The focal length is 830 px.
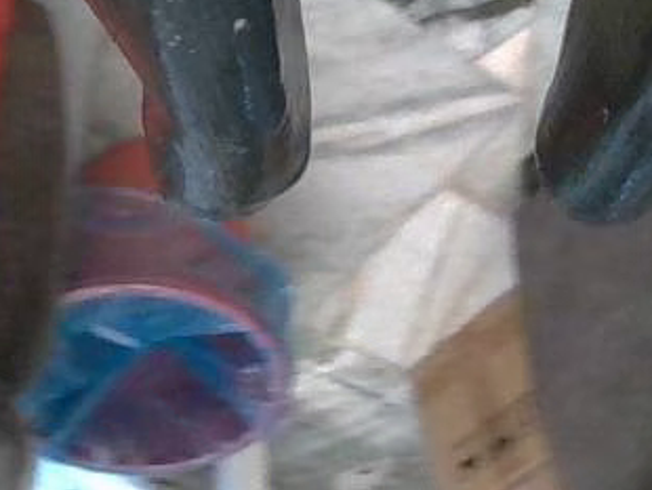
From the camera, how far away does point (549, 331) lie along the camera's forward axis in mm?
796

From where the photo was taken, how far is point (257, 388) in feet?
2.68

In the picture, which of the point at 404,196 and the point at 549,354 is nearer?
the point at 549,354

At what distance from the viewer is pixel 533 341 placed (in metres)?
0.81

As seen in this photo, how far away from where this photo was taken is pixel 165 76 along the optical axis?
6.8 centimetres

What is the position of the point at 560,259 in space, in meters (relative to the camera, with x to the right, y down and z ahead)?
(0.231, 0.015, 0.817)

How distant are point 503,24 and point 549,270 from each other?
257mm

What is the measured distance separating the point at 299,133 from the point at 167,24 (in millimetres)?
28

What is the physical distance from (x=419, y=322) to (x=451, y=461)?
0.19 metres

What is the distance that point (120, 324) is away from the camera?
78.0 cm

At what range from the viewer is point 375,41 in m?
0.85

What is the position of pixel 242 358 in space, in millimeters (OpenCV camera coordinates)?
(-80, 110, 818)

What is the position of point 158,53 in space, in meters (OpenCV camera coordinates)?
(-0.013, -0.015, 0.065)

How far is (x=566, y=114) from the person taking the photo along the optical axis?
91 millimetres

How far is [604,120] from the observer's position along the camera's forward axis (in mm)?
79

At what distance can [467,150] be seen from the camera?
3.120ft

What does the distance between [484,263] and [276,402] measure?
15.32 inches

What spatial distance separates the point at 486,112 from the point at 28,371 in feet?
2.00
